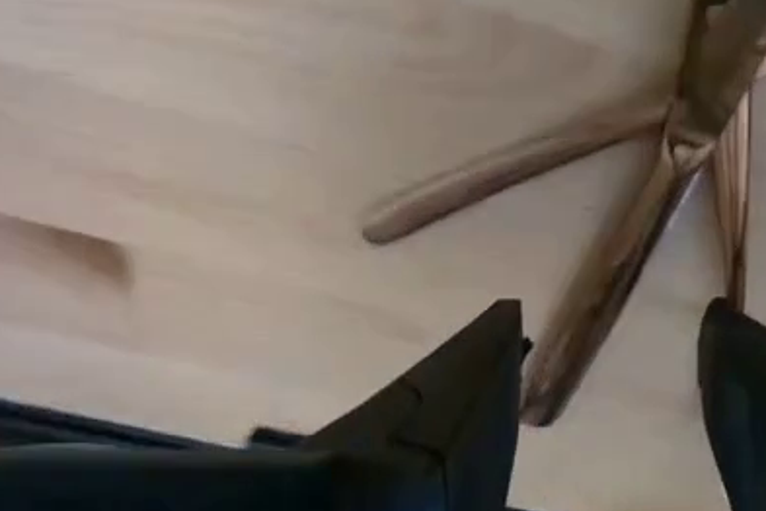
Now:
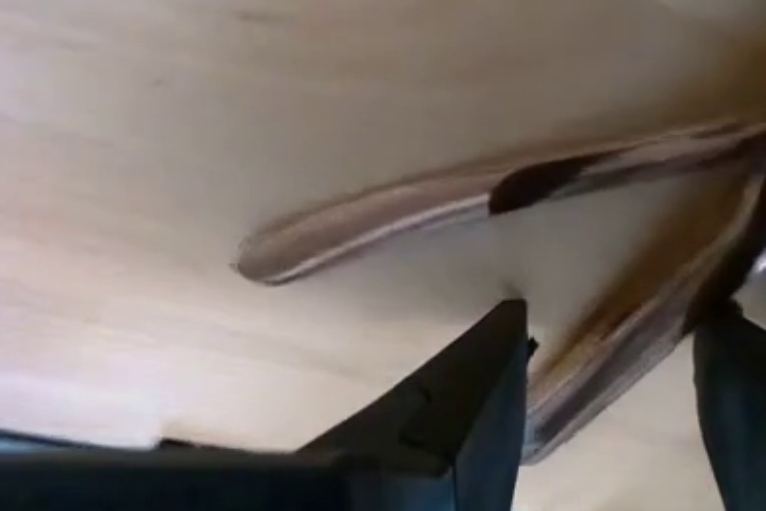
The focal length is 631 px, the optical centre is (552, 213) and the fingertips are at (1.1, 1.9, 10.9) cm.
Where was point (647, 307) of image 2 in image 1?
[615, 266]
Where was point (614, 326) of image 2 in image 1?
[598, 288]
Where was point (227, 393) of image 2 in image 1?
[319, 367]
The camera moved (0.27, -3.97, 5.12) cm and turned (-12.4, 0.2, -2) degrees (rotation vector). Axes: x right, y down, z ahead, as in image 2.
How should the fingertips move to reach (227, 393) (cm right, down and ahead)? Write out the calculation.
In image 1: (319, 367)
Lens distortion: small
With the camera's turn undone = (319, 367) rotated by (12.4, -0.2, 2) degrees = (320, 220)
Shift in y = 220 - 393 = -173 px
Pixels from centre = 220 - 213 = 7 px
Depth = (focal length · move down - pixels from centre · move ahead) / shift = (631 · (-3.97) - 7 · 5.12) / (-173) = (-2505.07 - 35.84) / (-173) = -2540.91 / (-173) = 14.7 cm
Right of the camera = (x - centre x) · depth / focal length = (227 - 552) · 14.7 / 631 = -7.6 cm
Down from the camera = (y - centre y) · depth / focal length = (393 - 213) · 14.7 / 631 = 4.2 cm
Offset = (right, down, depth) - fingertips = (-7.6, 4.2, 14.7) - (1.1, 1.9, 10.9) = (-8.7, 2.3, 3.8) cm
Between the fingers? no
